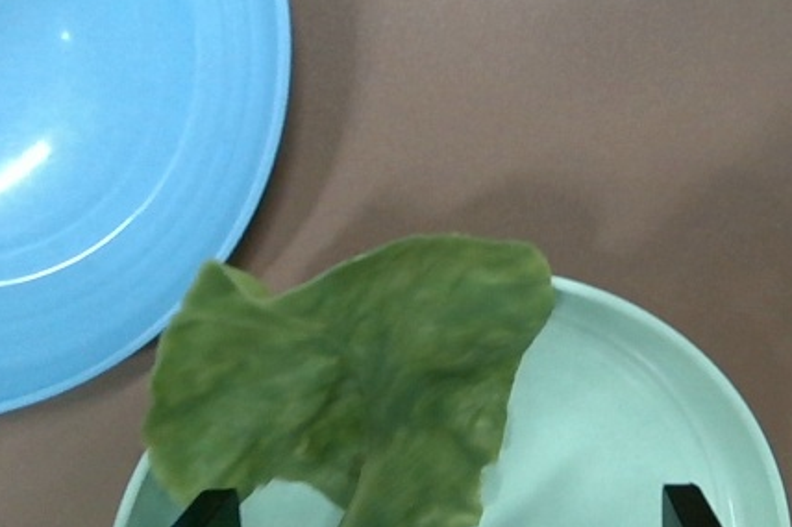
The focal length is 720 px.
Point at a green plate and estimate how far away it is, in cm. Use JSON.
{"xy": [620, 411], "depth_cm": 21.2}
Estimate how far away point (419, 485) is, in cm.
19.6
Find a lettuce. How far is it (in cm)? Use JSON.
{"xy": [358, 383], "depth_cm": 18.9}
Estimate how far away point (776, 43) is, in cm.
21.6
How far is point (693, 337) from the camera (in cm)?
22.6
